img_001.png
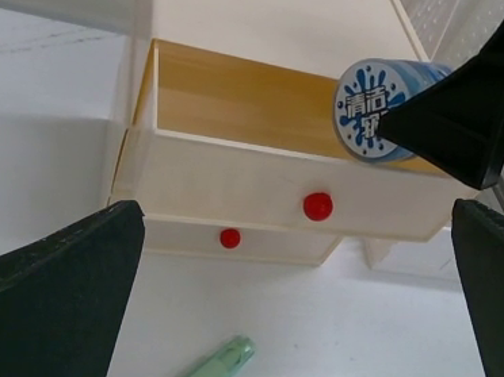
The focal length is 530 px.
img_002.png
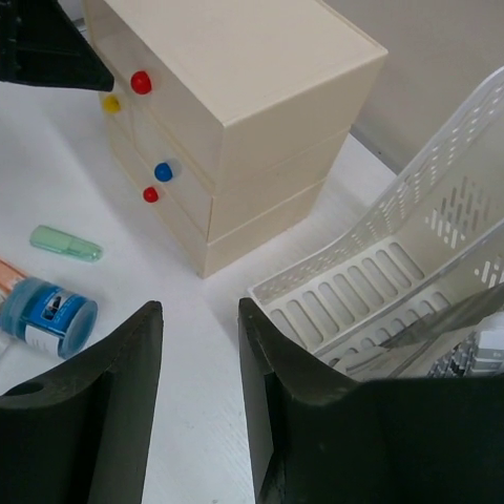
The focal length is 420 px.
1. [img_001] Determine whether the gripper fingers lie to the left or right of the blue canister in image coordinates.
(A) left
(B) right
A
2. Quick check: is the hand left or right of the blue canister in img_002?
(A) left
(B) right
B
